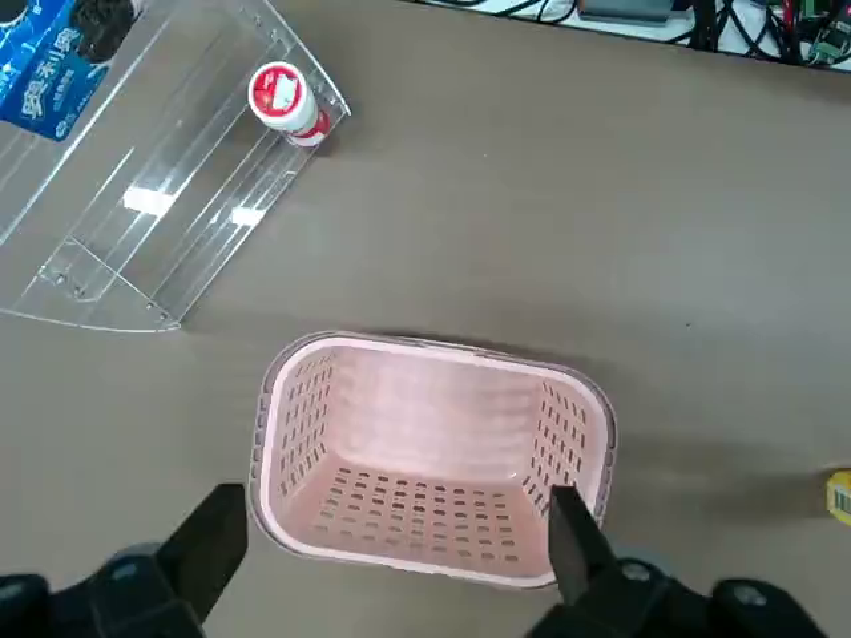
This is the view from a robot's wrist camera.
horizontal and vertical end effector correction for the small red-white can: 12.7 centimetres left / 21.3 centimetres up
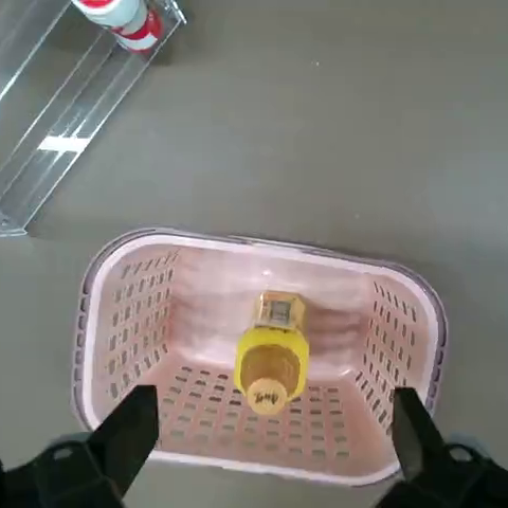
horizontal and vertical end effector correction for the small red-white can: 15.0 centimetres left / 24.3 centimetres up
